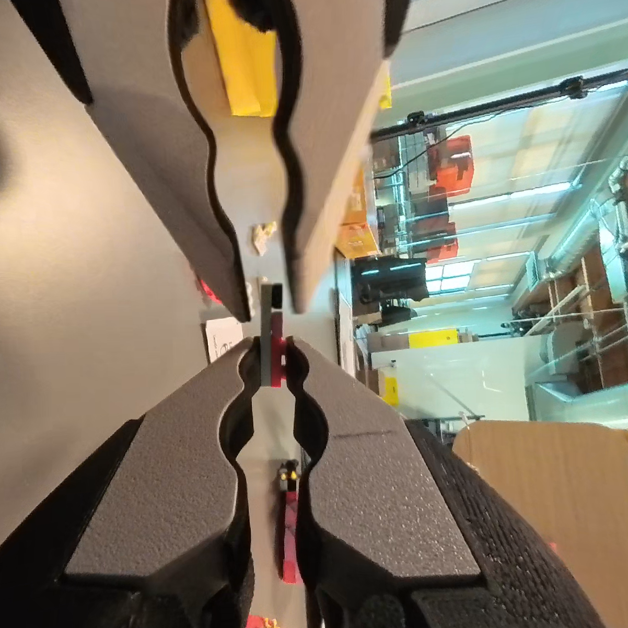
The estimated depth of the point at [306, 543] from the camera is seven centimetres.
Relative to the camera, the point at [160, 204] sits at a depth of eleven centimetres.
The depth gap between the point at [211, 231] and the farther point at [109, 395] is four centimetres.
